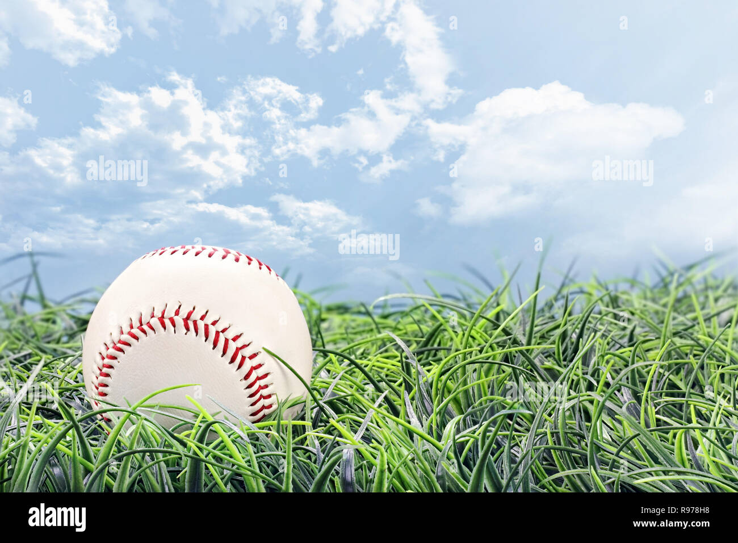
the white leather baseball at x=198, y=334 width estimate: 0.073 m
